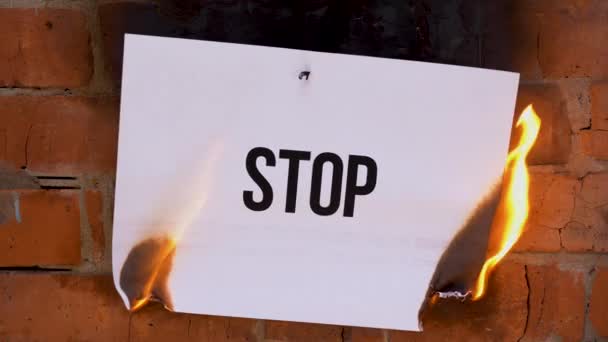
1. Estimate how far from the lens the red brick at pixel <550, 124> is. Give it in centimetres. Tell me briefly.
The camera is separated from the red brick at pixel <550, 124> by 58.4 cm.
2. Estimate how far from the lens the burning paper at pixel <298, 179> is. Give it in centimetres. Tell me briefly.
The camera is separated from the burning paper at pixel <298, 179> by 56.8 cm.
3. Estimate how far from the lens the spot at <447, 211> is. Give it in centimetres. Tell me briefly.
The camera is separated from the spot at <447, 211> by 58.1 cm.
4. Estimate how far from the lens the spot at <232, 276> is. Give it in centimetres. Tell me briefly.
The camera is separated from the spot at <232, 276> by 58.5 cm.
